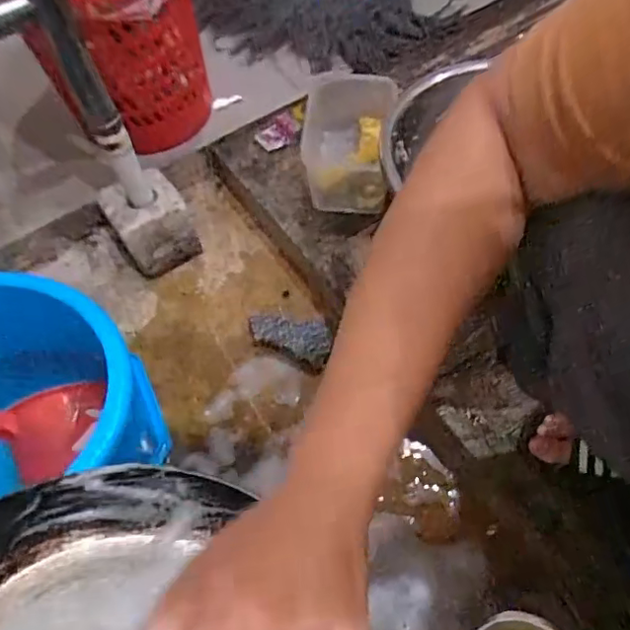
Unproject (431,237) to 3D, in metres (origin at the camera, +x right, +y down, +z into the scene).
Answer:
(0.066, -0.042, 0.320)

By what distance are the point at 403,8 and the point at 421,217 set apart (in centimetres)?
107.6

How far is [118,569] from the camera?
0.362 m

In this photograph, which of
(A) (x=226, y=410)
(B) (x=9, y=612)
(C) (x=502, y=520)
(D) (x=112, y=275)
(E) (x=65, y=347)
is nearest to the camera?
(B) (x=9, y=612)

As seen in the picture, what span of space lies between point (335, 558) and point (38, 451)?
51.0 centimetres

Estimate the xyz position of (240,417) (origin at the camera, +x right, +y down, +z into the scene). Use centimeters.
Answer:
(-10.1, 14.6, 79.9)

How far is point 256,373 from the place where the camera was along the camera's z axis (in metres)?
0.828

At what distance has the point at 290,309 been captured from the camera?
2.951 ft

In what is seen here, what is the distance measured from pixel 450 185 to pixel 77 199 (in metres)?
0.774

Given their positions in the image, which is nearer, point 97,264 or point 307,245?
point 307,245

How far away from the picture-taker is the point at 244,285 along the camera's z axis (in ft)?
2.959

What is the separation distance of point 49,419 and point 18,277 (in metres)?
0.159

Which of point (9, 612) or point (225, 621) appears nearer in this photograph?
point (225, 621)

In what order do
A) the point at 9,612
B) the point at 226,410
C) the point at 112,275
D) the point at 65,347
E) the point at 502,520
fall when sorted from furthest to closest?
1. the point at 112,275
2. the point at 226,410
3. the point at 65,347
4. the point at 502,520
5. the point at 9,612

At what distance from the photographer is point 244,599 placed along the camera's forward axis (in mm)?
259

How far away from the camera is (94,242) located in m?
0.969

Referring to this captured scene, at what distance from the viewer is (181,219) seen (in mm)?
893

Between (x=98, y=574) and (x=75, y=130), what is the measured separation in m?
0.786

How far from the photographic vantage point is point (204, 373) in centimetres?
82.5

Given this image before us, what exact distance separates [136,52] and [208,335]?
38.1cm

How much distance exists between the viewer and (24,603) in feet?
1.112

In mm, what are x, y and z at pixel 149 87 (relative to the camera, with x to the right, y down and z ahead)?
(-226, -314, 907)

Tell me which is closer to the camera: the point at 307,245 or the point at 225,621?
the point at 225,621
